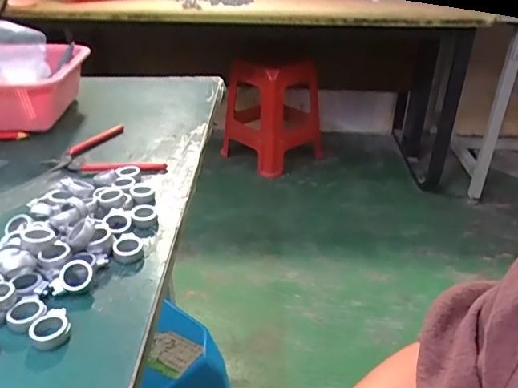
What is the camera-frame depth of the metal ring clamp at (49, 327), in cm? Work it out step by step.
Edges: (28, 329), (70, 329)
Physical size across the view ≈ 3.0 cm
Size in the image = 70 − 28 = 42 px
Focal length ≈ 470 px
Distance = focal length × physical size / size in the image = 470 × 3.0 / 42 = 33.6 cm
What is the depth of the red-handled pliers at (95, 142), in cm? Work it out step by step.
Edges: (42, 163), (165, 163)
Physical size across the view ≈ 14.8 cm
Size in the image = 165 − 42 = 123 px
Distance = focal length × physical size / size in the image = 470 × 14.8 / 123 = 56.6 cm
